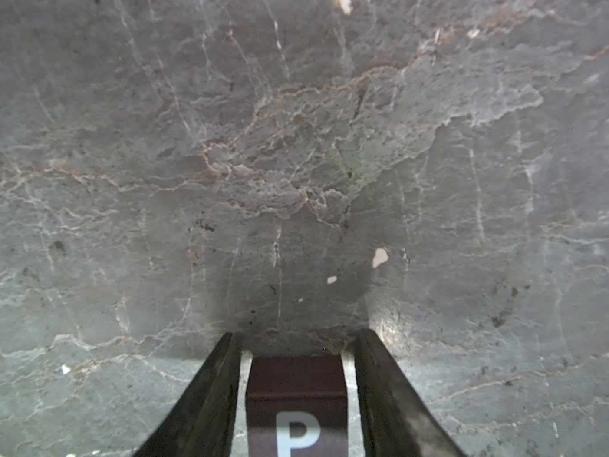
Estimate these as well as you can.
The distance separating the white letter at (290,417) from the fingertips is 17 mm.
